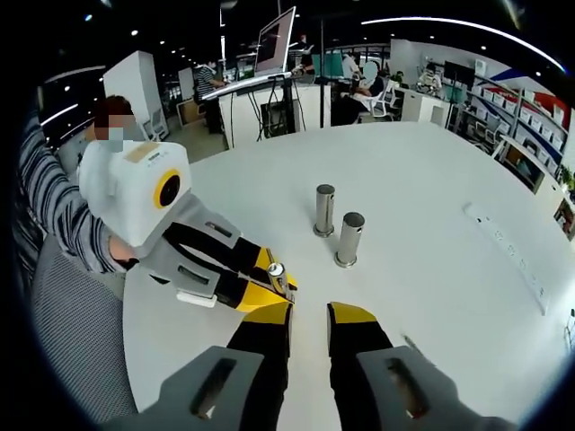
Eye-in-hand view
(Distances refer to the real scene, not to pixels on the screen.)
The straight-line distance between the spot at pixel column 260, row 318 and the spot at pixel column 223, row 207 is 23.5cm.
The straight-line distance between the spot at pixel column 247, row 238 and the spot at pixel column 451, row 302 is 26.9cm.
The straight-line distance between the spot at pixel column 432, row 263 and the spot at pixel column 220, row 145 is 291.4cm.
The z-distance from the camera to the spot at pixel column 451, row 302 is 15.2cm.
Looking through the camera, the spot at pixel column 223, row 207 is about 29.0cm away.
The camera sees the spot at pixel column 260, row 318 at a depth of 9.0cm.
